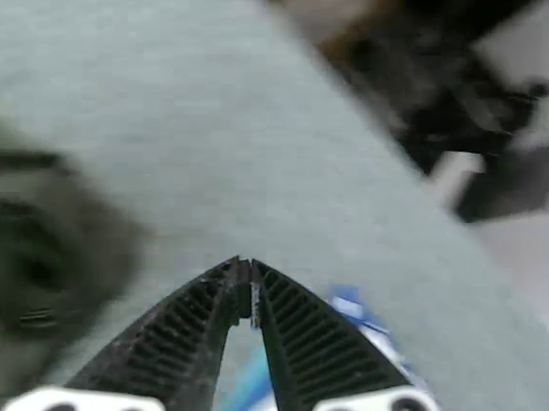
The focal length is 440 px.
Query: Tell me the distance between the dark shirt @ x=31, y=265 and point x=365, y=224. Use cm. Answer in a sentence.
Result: They're about 25.6 centimeters apart.
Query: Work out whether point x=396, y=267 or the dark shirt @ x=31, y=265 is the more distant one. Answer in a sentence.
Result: My answer is point x=396, y=267.
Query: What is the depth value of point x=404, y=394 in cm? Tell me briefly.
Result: Looks like 7.7 centimeters.
